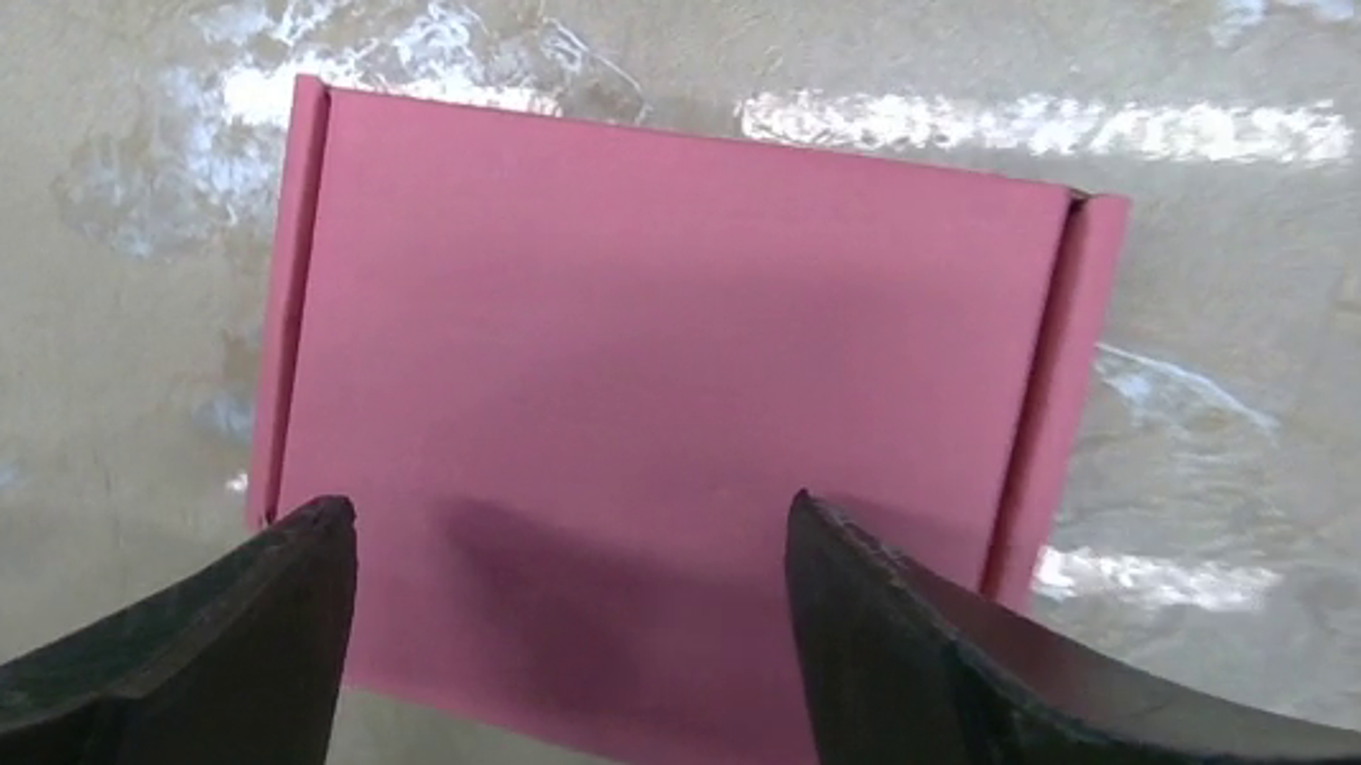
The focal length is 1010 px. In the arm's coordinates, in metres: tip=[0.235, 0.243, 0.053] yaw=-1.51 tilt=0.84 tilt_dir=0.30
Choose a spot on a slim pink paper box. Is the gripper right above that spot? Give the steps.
Slim pink paper box: pixel (572, 350)
Spot straight below the gripper: (591, 504)
Gap right in the picture ≈ -0.003 m
Gap up in the picture ≈ 0.024 m
Picture right, in the arm's axes = (cos(yaw), sin(yaw)) = (cos(-1.51), sin(-1.51)) = (0.061, -0.998)
Picture up, in the arm's axes = (-sin(yaw), cos(yaw)) = (0.998, 0.061)
Move = gap right * picture right + gap up * picture up = -0.003 * (0.061, -0.998) + 0.024 * (0.998, 0.061) = (0.024, 0.004) m
Target = tip + move = (0.235, 0.243) + (0.024, 0.004) = (0.259, 0.247) m
Distance to move = sqrt(0.024^2 + 0.004^2) = 0.024 m
Lined up (within 0.02 m)? 0.024 >= 0.02, so no
